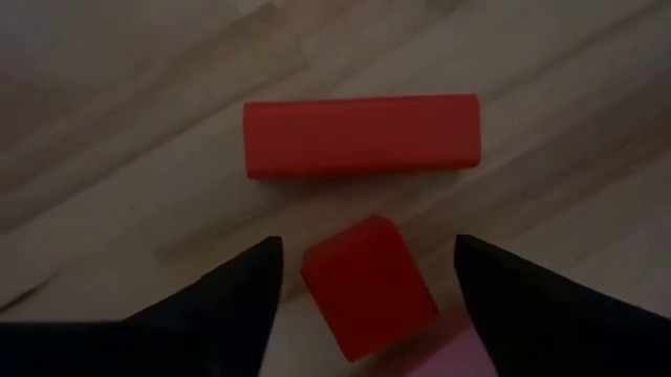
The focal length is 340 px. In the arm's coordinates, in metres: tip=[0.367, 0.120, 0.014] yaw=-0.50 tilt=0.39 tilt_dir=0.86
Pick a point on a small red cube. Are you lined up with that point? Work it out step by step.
Small red cube: at (366, 288)
Where the gripper would land: (369, 250)
Offset right in the picture ≈ -0.003 m
Offset up in the picture ≈ -0.009 m
Picture right, in the arm's axes = (cos(yaw), sin(yaw)) = (cos(-0.50), sin(-0.50)) = (0.878, -0.479)
Picture up, in the arm's axes = (-sin(yaw), cos(yaw)) = (0.479, 0.878)
Move = offset right × picture right + offset up × picture up = -0.003 × (0.878, -0.479) + (-0.009) × (0.479, 0.878) = (-0.007, -0.006) m
Target = tip + move = (0.367, 0.120) + (-0.007, -0.006) = (0.360, 0.114) m
Distance to move = √((-0.007)² + (-0.006)²) = 0.009 m
Lined up (within 0.02 m)? 0.009 < 0.02, so yes
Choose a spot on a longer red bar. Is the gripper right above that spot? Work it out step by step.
Longer red bar: at (363, 135)
Where the gripper would land: (369, 250)
Offset right in the picture ≈ -0.002 m
Offset up in the picture ≈ 0.037 m
Picture right, in the arm's axes = (cos(yaw), sin(yaw)) = (cos(-0.50), sin(-0.50)) = (0.878, -0.479)
Picture up, in the arm's axes = (-sin(yaw), cos(yaw)) = (0.479, 0.878)
Move = offset right × picture right + offset up × picture up = -0.002 × (0.878, -0.479) + 0.037 × (0.479, 0.878) = (0.016, 0.033) m
Target = tip + move = (0.367, 0.120) + (0.016, 0.033) = (0.383, 0.153) m
Distance to move = √(0.016² + 0.033²) = 0.037 m
Lined up (within 0.02 m)? 0.037 ≥ 0.02, so no
